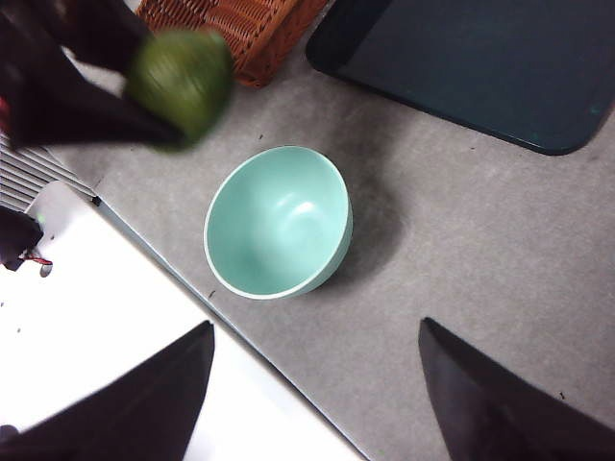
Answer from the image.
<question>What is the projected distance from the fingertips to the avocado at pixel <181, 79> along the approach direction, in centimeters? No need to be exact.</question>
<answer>10 cm</answer>
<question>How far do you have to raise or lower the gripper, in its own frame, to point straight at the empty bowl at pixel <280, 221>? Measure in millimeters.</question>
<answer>58 mm down</answer>
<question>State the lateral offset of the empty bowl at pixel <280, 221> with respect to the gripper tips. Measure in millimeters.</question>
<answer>31 mm to the left</answer>
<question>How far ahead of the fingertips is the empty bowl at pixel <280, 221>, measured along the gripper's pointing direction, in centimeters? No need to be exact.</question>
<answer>25 cm</answer>
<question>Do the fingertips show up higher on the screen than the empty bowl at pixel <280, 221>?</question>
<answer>no</answer>
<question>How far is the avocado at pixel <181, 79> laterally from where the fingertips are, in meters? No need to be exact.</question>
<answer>0.06 m to the left</answer>
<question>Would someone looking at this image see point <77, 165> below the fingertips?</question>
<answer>no</answer>
